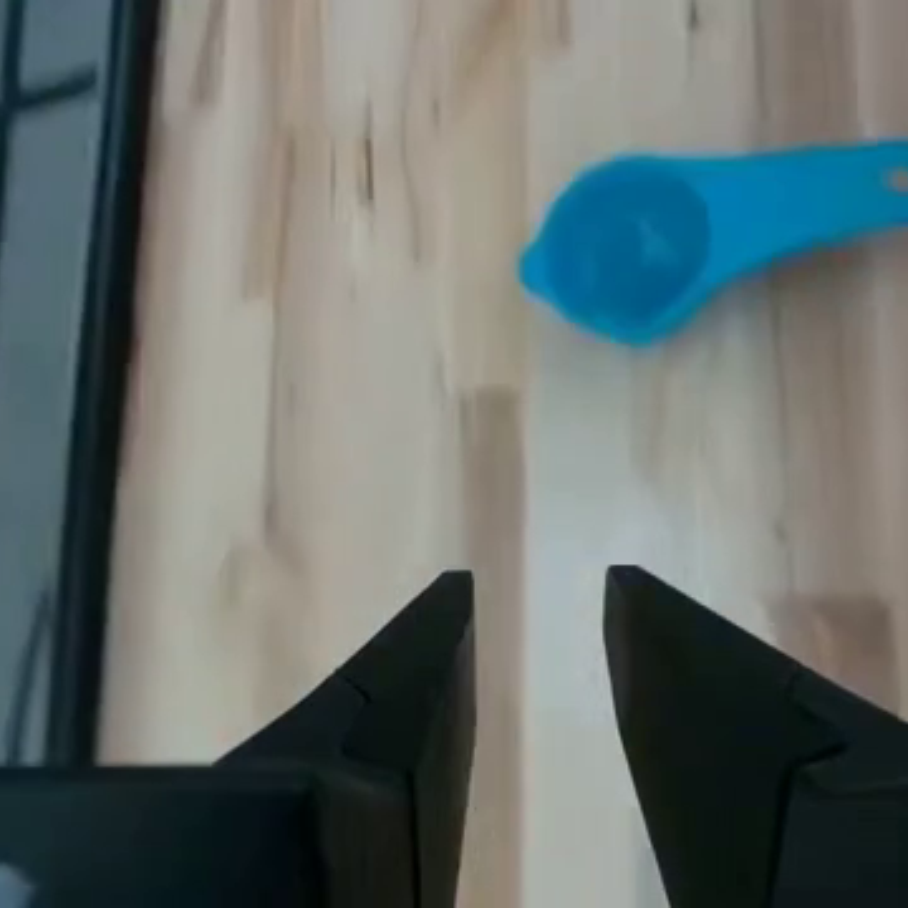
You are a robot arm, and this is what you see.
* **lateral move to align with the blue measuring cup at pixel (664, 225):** Right by 6.5 cm
